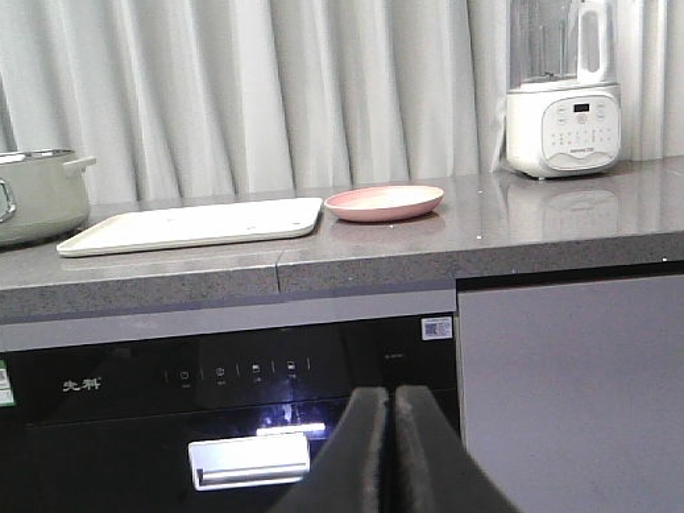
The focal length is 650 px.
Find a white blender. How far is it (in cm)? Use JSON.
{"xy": [564, 95], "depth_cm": 120.8}
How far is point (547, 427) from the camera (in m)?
0.922
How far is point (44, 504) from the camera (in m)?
0.938
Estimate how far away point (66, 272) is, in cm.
88.3
